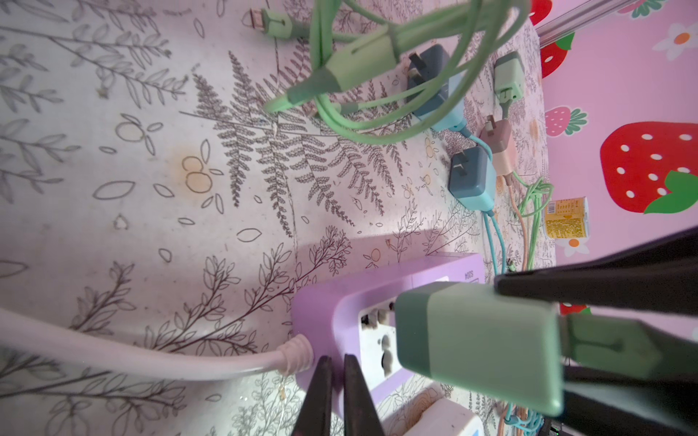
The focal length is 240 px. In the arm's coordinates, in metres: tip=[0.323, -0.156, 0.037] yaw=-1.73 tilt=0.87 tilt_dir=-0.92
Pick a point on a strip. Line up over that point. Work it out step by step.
Strip: at (324, 313)
Spot straight below the gripper: (312, 357)
Gap right in the picture ≈ -0.002 m
Gap up in the picture ≈ 0.020 m
Picture right, in the arm's axes = (cos(yaw), sin(yaw)) = (cos(-1.73), sin(-1.73)) = (-0.159, -0.987)
Picture up, in the arm's axes = (-sin(yaw), cos(yaw)) = (0.987, -0.159)
Move = gap right × picture right + gap up × picture up = -0.002 × (-0.159, -0.987) + 0.020 × (0.987, -0.159) = (0.020, -0.001) m
New position = tip + move = (0.323, -0.156) + (0.020, -0.001) = (0.343, -0.157) m
Length of the move = √(0.020² + (-0.001)²) = 0.02002 m
Lined up to begin with (within 0.02 m)? 0.02002 ≥ 0.02, so no
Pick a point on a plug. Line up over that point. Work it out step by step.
Plug: at (475, 340)
Spot straight below the gripper: (312, 357)
Gap right in the picture ≈ 0.014 m
Gap up in the picture ≈ 0.018 m
Picture right, in the arm's axes = (cos(yaw), sin(yaw)) = (cos(-1.73), sin(-1.73)) = (-0.159, -0.987)
Picture up, in the arm's axes = (-sin(yaw), cos(yaw)) = (0.987, -0.159)
Move = gap right × picture right + gap up × picture up = 0.014 × (-0.159, -0.987) + 0.018 × (0.987, -0.159) = (0.016, -0.017) m
New position = tip + move = (0.323, -0.156) + (0.016, -0.017) = (0.339, -0.173) m
Length of the move = √(0.016² + (-0.017)²) = 0.023 m
Lined up to begin with (within 0.02 m)? 0.023 ≥ 0.02, so no
